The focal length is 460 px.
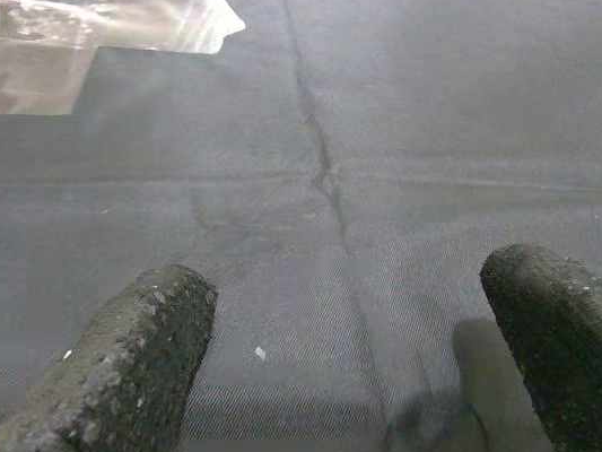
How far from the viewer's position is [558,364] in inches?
2.87

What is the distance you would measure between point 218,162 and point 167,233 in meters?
0.035

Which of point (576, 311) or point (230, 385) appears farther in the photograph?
point (230, 385)

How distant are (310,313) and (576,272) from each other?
0.061 metres

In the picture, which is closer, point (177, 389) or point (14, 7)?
point (177, 389)

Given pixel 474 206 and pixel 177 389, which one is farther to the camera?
pixel 474 206

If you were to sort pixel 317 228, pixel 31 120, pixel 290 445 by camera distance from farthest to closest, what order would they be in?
pixel 31 120, pixel 317 228, pixel 290 445

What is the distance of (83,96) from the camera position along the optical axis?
17.5 cm

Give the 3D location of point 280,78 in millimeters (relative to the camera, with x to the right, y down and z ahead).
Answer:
(-8, -62, 197)

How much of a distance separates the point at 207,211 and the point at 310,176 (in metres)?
0.037

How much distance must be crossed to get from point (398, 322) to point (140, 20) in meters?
0.176

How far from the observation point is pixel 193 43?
205 millimetres

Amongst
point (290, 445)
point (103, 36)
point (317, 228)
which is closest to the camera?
point (290, 445)

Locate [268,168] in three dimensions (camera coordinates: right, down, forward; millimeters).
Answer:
(-11, -20, 159)

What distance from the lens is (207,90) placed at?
0.186 meters

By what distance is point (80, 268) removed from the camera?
125 millimetres

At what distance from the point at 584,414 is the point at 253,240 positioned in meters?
0.092

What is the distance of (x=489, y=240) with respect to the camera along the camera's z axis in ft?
0.471

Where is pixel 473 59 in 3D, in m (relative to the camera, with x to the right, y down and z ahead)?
(0.084, -0.081, 0.221)

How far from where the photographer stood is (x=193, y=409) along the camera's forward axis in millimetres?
97

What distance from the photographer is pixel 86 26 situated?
202 millimetres

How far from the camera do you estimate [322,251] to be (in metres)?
0.133

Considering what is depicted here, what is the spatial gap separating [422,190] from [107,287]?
10.3cm
